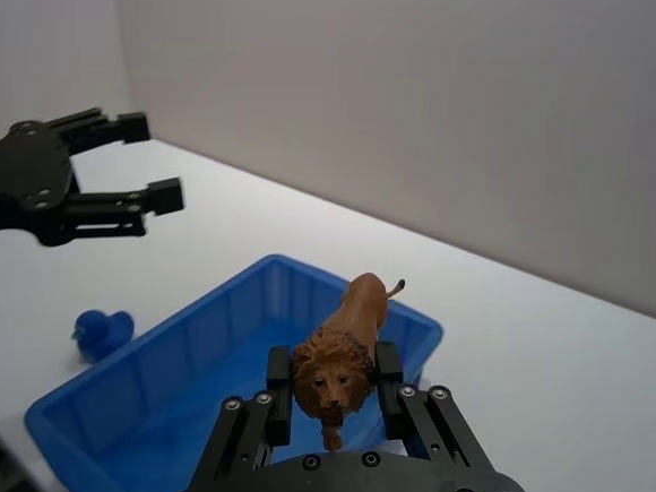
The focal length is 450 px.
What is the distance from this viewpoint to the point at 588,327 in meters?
0.459

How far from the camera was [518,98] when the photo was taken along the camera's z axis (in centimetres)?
47.6

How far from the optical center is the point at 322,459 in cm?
11.1

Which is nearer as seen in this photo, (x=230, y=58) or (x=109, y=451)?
(x=109, y=451)

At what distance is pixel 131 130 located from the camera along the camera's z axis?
0.282 meters

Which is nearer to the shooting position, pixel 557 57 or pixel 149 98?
pixel 557 57

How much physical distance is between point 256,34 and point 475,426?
577mm

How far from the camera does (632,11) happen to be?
0.392 metres

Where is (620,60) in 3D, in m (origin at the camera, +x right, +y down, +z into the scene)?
(0.269, -0.171, 0.411)

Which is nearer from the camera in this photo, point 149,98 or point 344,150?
point 344,150

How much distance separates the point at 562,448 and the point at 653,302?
24.3cm

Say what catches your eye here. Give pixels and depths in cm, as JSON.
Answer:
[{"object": "toy lion", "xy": [345, 354], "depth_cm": 16.3}]

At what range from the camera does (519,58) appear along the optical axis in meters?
0.459

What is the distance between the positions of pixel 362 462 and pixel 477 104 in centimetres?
47.6

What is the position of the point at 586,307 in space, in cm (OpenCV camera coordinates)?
(28.0, 6.6, 48.5)

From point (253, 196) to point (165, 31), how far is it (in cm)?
33.6

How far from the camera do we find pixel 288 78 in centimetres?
64.1

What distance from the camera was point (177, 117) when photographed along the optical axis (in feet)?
2.752
